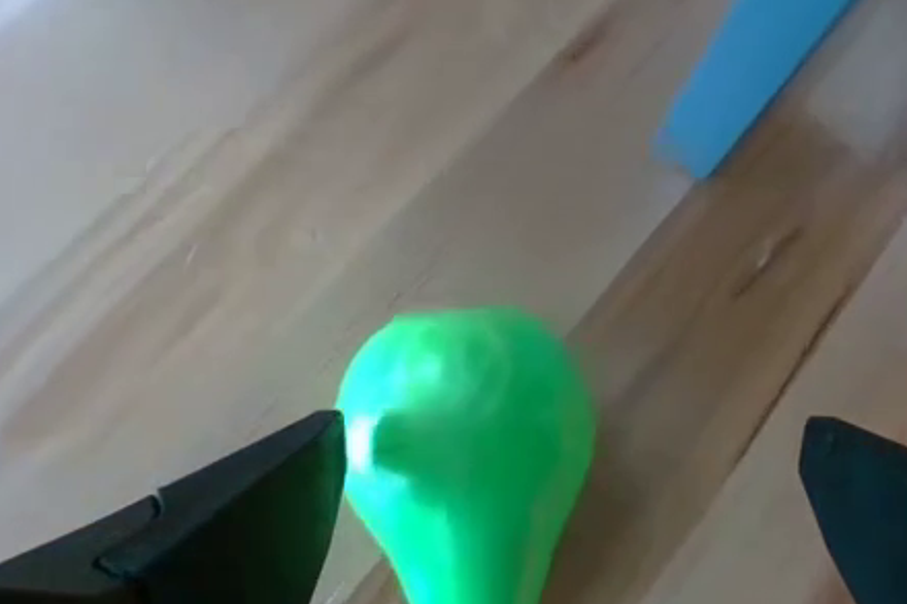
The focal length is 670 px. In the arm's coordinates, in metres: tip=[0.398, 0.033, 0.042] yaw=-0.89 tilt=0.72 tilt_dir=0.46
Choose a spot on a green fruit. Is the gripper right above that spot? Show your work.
Green fruit: at (464, 468)
Spot straight below the gripper: (561, 465)
Offset right in the picture: about -0.017 m
Offset up in the picture: about -0.002 m
Picture right, in the arm's axes = (cos(yaw), sin(yaw)) = (cos(-0.89), sin(-0.89)) = (0.629, -0.777)
Picture up, in the arm's axes = (-sin(yaw), cos(yaw)) = (0.777, 0.629)
Move = offset right * picture right + offset up * picture up = -0.017 * (0.629, -0.777) + (-0.002) * (0.777, 0.629) = (-0.012, 0.012) m
Goal = tip + move = (0.398, 0.033) + (-0.012, 0.012) = (0.386, 0.045) m
Distance to move = sqrt((-0.012)^2 + 0.012^2) = 0.017 m
Lined up (within 0.02 m)? 0.017 < 0.02, so yes
